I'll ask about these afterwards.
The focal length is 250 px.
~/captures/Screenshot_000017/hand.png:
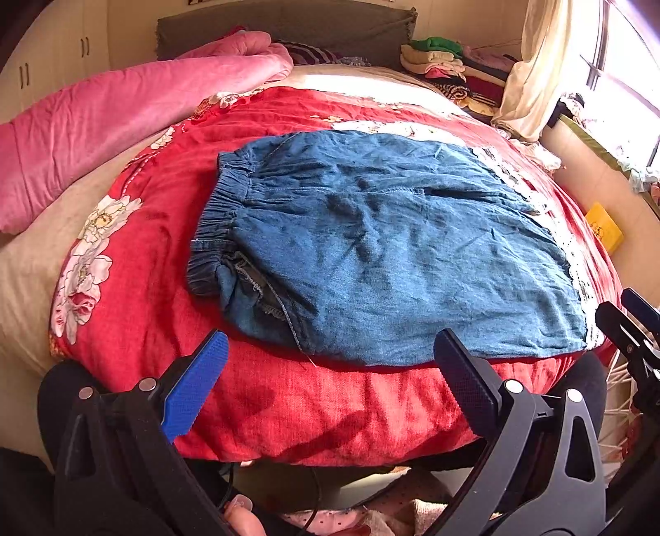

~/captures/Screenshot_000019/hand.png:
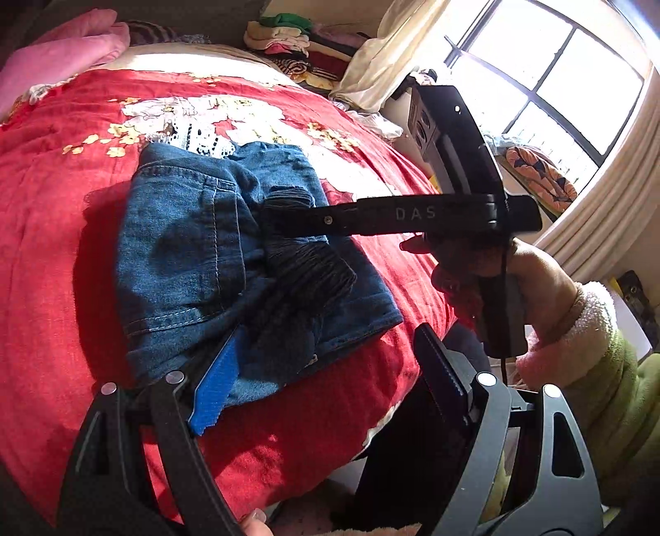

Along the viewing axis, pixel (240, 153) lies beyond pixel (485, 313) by 2.3 inches.
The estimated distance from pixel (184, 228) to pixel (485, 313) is 7.6 inches.
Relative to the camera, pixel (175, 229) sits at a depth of 4.5 inches.
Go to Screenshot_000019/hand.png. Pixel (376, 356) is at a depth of 7.5 inches.
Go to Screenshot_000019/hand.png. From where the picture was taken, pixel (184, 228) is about 4.6 inches away.
